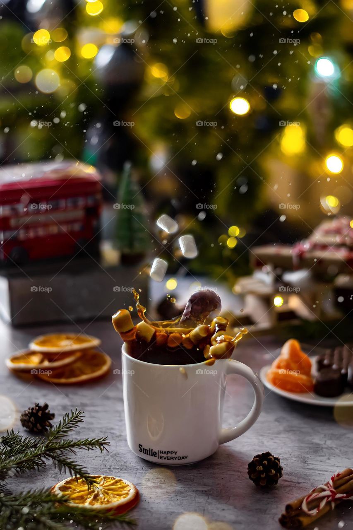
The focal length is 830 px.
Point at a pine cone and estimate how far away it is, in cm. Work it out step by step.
Pixel: (265, 469)
Endpoints: (247, 469), (282, 469)
Size in the image = 282 - 247 = 35 px
Real size ~ 2.8 cm
Distance = focal length * real size / size in the image = 830 * 2.8 / 35 = 66.4 cm
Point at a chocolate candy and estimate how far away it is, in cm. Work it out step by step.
Pixel: (200, 308)
Endpoints: (180, 324), (216, 293)
Size in the image = sqrt((216 - 180)**2 + (324 - 293)**2) = 48 px
Real size ~ 4.0 cm
Distance = focal length * real size / size in the image = 830 * 4.0 / 48 = 69.2 cm
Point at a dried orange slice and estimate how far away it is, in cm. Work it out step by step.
Pixel: (98, 494)
Endpoints: (51, 490), (138, 497)
Size in the image = sqrt((138 - 51)**2 + (497 - 490)**2) = 87 px
Real size ~ 6.6 cm
Distance = focal length * real size / size in the image = 830 * 6.6 / 87 = 63.0 cm
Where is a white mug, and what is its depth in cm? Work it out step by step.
Pixel: (181, 408)
Endpoints: (125, 414), (262, 399)
Size in the image = sqrt((262 - 125)**2 + (414 - 399)**2) = 138 px
Real size ~ 11.2 cm
Distance = focal length * real size / size in the image = 830 * 11.2 / 138 = 67.4 cm
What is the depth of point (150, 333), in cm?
67.6
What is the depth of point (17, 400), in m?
0.795
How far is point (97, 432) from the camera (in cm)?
73.8
